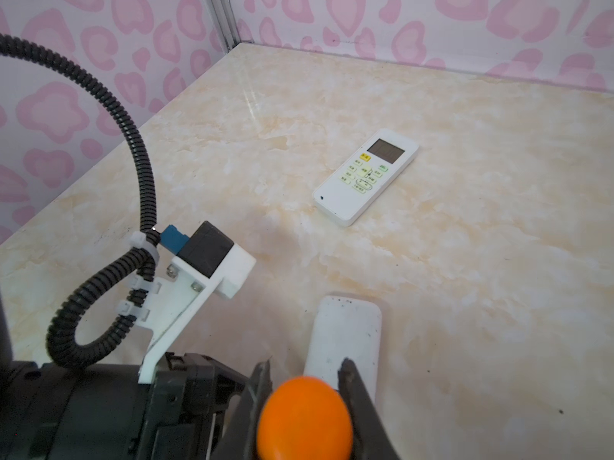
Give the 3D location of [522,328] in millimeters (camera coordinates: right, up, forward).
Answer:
(168, -72, 205)

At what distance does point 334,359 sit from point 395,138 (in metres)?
0.240

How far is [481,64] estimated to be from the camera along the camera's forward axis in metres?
0.395

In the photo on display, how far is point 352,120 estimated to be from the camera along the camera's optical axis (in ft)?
1.201

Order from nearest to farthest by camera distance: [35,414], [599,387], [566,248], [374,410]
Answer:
[374,410]
[35,414]
[599,387]
[566,248]

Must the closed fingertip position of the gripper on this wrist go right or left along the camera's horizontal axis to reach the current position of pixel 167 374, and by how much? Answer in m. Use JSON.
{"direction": "left", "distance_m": 0.061}

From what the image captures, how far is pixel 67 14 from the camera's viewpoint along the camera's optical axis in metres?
0.385

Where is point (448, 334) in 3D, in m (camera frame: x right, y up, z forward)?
(0.114, -0.079, 0.211)

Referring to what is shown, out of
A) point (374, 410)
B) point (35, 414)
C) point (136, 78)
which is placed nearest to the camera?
point (374, 410)

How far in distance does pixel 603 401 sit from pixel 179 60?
739 millimetres

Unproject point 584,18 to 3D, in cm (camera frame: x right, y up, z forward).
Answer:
(32.6, 23.4, 31.3)

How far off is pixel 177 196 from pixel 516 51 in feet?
1.643

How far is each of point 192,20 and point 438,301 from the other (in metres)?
0.662

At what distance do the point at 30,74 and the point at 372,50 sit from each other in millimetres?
542

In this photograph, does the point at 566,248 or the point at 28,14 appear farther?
the point at 28,14

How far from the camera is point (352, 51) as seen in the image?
0.482 m

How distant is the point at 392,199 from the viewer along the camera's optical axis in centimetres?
28.7

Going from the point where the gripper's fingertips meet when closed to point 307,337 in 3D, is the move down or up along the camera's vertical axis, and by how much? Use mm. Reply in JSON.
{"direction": "down", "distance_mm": 37}

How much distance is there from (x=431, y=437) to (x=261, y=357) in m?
0.136

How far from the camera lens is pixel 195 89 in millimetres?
484

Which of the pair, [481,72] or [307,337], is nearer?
[307,337]

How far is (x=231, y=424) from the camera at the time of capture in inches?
2.57

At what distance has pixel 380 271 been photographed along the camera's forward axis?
0.809 feet

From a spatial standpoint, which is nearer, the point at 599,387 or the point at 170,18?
the point at 599,387

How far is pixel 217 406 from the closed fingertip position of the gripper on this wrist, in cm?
7.4

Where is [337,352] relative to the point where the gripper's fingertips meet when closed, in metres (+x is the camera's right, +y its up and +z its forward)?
(0.027, -0.040, 0.111)

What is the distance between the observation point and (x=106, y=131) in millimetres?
477
